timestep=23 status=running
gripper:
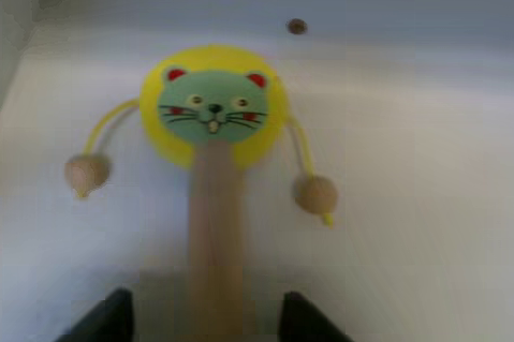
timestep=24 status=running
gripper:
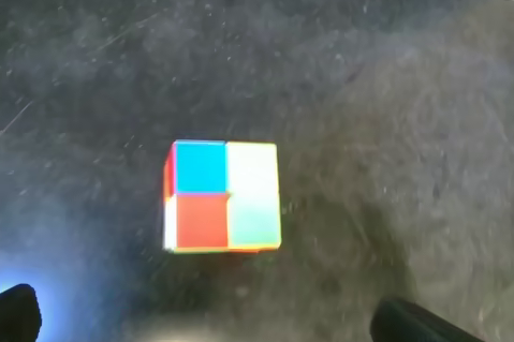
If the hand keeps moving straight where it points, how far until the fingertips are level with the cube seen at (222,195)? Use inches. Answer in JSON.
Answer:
{"answer_in": 3}
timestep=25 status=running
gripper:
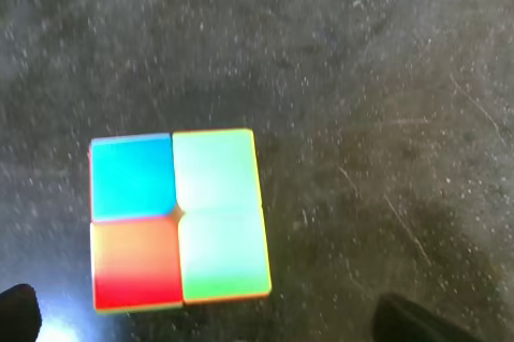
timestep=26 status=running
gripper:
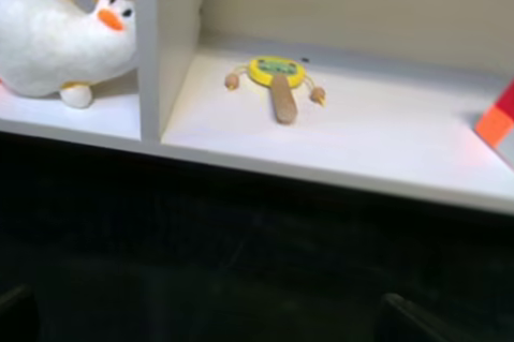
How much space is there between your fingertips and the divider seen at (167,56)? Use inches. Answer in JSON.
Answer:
{"answer_in": 7}
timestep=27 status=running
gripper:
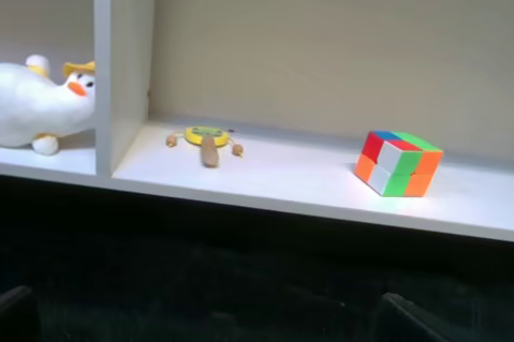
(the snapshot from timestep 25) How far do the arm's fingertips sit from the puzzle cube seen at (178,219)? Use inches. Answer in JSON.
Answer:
{"answer_in": 1}
